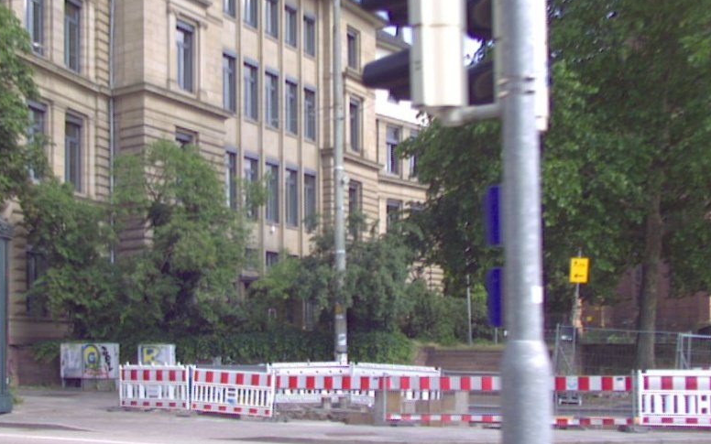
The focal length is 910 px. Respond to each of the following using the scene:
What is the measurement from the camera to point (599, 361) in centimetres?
3656

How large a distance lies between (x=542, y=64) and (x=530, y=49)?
72 mm

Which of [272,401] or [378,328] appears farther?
[378,328]

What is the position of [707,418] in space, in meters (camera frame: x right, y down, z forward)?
(6.18, 3.46, 17.28)

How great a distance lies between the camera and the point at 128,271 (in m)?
29.5

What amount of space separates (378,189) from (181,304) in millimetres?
28627

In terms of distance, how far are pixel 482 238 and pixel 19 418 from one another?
22379mm

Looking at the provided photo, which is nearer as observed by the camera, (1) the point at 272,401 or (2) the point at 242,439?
(2) the point at 242,439

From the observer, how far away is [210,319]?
88.7 feet

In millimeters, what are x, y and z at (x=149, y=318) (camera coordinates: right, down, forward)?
(-6552, 2927, 28470)

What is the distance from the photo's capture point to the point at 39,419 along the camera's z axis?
18474 millimetres

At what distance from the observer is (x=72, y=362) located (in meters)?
27.8

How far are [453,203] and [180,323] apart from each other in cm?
1152

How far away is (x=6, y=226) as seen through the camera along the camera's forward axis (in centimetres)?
2038

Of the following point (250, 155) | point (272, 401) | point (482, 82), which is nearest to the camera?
point (482, 82)

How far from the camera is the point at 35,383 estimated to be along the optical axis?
28710mm

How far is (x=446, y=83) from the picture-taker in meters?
3.46

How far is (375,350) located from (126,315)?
27.0 feet

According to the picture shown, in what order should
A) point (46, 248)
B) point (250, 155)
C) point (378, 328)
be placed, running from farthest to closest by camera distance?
point (250, 155) → point (46, 248) → point (378, 328)

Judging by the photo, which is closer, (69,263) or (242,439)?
(242,439)

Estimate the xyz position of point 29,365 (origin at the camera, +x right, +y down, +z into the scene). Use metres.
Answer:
(-10.79, 4.57, 28.88)

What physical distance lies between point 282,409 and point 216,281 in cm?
616

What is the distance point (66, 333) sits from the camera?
1268 inches
